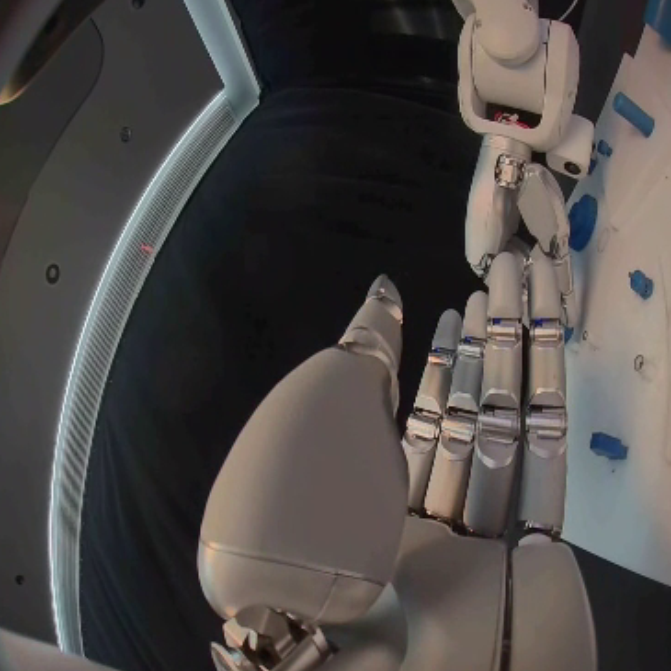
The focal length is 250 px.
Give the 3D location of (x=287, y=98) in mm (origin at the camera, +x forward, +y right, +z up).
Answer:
(1180, -302, 1063)

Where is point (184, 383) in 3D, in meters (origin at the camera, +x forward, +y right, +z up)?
(0.742, -0.501, -0.112)

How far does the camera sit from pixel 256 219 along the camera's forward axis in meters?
0.87

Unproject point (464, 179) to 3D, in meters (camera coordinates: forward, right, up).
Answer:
(0.682, 0.397, 0.418)

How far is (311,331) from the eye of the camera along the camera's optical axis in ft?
2.20

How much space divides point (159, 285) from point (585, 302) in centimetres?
129.1

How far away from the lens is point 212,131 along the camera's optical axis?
1097mm

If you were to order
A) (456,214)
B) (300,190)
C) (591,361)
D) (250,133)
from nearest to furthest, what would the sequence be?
1. (591,361)
2. (456,214)
3. (300,190)
4. (250,133)

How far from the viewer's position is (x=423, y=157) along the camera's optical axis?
75.0 cm

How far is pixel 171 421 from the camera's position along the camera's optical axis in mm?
713

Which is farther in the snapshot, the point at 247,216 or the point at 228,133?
the point at 228,133

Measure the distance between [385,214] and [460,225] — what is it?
227 millimetres

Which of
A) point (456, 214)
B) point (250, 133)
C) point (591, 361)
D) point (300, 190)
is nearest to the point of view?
point (591, 361)

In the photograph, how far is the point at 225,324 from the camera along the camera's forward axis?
76.2 cm

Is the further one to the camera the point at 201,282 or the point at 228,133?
the point at 228,133

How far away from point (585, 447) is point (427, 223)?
0.65 metres

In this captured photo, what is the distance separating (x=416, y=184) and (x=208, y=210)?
857 millimetres

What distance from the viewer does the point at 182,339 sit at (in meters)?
0.80

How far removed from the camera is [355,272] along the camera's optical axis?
689mm

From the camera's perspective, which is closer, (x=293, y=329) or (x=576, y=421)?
(x=576, y=421)

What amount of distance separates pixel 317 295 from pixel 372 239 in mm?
205

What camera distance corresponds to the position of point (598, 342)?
0.14 m

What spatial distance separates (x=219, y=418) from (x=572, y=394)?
0.77m
